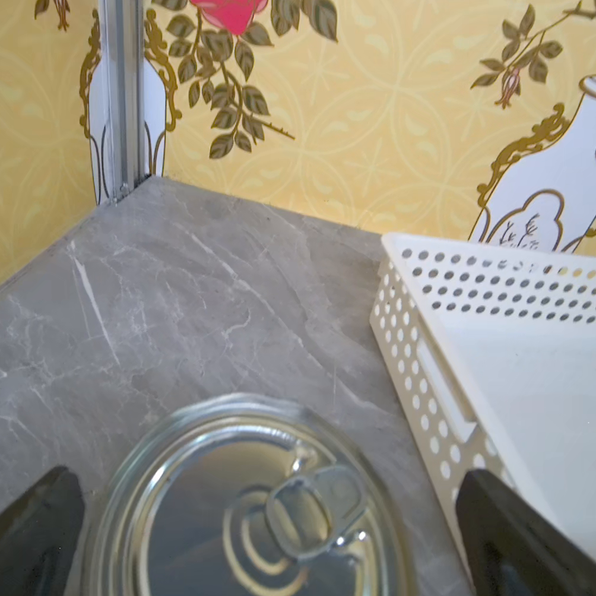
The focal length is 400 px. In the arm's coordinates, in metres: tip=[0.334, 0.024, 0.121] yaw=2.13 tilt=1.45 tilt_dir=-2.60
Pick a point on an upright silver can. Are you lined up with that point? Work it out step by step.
Upright silver can: pixel (244, 544)
Spot straight below the gripper: (250, 537)
Offset right in the picture: about -0.001 m
Offset up in the picture: about -0.002 m
Picture right, in the arm's axes = (cos(yaw), sin(yaw)) = (cos(2.13), sin(2.13)) = (-0.531, 0.848)
Picture up, in the arm's axes = (-sin(yaw), cos(yaw)) = (-0.848, -0.531)
Move = offset right * picture right + offset up * picture up = -0.001 * (-0.531, 0.848) + (-0.002) * (-0.848, -0.531) = (0.002, 0.000) m
Target = tip + move = (0.334, 0.024) + (0.002, 0.000) = (0.336, 0.024) m
Distance to move = sqrt(0.002^2 + 0.000^2) = 0.002 m
Lined up (within 0.02 m)? 0.002 < 0.02, so yes
